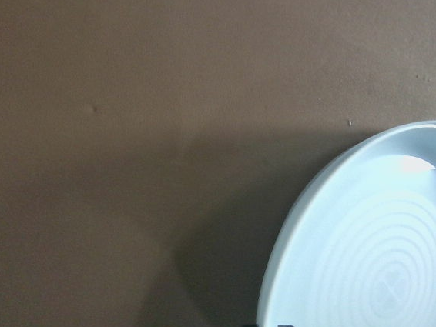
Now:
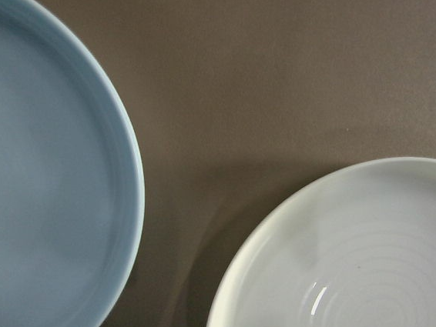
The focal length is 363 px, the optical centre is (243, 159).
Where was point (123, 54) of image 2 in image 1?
out of view
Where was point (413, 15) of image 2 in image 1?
out of view
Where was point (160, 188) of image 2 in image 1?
out of view
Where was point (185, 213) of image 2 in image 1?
out of view
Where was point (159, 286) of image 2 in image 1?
out of view
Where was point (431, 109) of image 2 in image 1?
out of view
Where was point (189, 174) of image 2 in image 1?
out of view
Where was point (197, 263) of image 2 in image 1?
out of view
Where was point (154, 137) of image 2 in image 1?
out of view
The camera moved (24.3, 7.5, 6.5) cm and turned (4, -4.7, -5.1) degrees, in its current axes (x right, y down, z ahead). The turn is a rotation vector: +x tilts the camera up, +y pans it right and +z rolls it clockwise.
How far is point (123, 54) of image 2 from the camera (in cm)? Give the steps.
In image 1: out of view, so can't triangulate
Depth by eye ≈ 16.2 cm
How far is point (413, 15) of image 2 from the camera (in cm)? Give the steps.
In image 1: out of view, so can't triangulate
Depth by eye ≈ 18.3 cm
